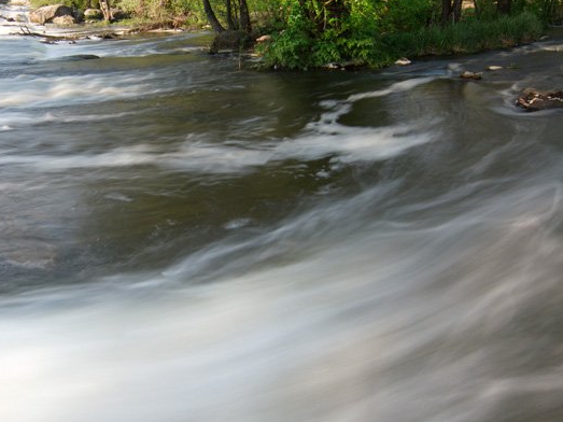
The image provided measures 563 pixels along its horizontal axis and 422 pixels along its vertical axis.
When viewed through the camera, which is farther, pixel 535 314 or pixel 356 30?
pixel 356 30

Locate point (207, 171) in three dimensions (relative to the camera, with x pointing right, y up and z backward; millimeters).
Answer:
(-962, 527, -10071)

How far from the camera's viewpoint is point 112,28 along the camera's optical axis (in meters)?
36.9

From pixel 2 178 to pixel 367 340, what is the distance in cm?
630

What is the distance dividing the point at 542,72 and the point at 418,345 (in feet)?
41.0

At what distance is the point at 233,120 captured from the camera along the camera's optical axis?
13.5 meters

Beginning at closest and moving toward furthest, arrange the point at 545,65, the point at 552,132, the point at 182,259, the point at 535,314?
the point at 535,314, the point at 182,259, the point at 552,132, the point at 545,65

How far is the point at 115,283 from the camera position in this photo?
6.47 metres

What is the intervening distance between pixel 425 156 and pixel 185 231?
13.7 ft

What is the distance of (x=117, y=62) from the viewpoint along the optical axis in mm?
22871

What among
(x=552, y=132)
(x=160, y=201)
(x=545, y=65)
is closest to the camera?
(x=160, y=201)

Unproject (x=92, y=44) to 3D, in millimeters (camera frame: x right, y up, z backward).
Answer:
(-7167, 6413, -29615)

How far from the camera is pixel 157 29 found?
111 feet

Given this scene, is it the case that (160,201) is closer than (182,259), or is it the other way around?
(182,259)

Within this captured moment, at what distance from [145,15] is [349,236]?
3155cm

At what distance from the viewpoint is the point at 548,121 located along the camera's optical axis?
38.5 ft

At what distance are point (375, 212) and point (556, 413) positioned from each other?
14.2 feet

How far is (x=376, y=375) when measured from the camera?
5036mm

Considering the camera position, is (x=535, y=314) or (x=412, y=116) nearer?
(x=535, y=314)

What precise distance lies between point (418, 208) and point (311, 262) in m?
1.98

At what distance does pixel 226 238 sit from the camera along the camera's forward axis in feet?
24.8

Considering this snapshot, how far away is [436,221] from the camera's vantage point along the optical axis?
7.97m

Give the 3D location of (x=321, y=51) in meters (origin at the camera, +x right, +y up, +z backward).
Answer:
(1.00, 3.96, -18.23)
